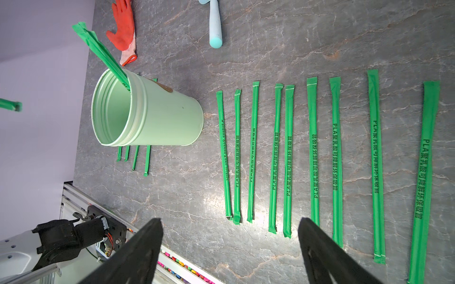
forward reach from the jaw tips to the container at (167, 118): 18.0 cm
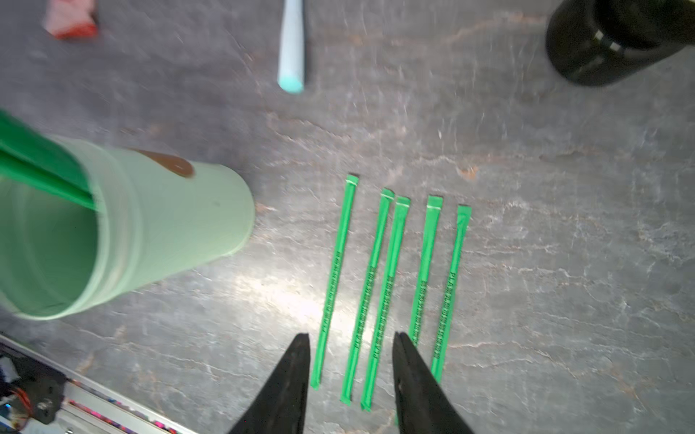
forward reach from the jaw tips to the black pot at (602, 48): 17.0 cm
